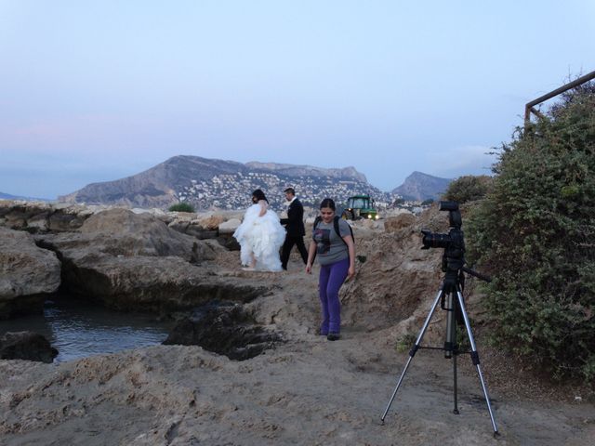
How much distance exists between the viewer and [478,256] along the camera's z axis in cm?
575

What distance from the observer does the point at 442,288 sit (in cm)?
440

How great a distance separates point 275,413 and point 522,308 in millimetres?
2343

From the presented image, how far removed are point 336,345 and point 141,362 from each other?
2.31 m

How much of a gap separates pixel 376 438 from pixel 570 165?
124 inches

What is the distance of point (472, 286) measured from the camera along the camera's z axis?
6492mm

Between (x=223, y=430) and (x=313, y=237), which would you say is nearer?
(x=223, y=430)

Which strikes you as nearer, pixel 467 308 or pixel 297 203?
pixel 467 308

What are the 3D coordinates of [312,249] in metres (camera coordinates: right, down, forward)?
(0.20, 0.34, 7.31)

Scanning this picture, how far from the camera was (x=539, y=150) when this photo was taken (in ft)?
18.1

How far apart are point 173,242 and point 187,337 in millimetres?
7293

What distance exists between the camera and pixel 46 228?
20.5m

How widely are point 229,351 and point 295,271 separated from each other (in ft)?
17.6

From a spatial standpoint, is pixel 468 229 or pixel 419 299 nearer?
pixel 468 229

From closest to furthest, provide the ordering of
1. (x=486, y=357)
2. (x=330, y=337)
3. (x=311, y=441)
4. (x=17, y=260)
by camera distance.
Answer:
(x=311, y=441) < (x=486, y=357) < (x=330, y=337) < (x=17, y=260)

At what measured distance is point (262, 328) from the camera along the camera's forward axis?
294 inches

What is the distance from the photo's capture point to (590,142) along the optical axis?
5.39 m

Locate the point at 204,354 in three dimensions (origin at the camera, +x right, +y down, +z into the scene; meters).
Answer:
(-0.95, 1.33, 5.72)

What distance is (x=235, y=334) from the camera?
24.3 ft

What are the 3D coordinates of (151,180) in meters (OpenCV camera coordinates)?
(-17.57, -5.08, 67.88)

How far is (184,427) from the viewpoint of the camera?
4008mm

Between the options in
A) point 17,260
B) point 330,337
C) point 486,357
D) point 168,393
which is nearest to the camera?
point 168,393

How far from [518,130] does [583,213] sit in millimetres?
1579
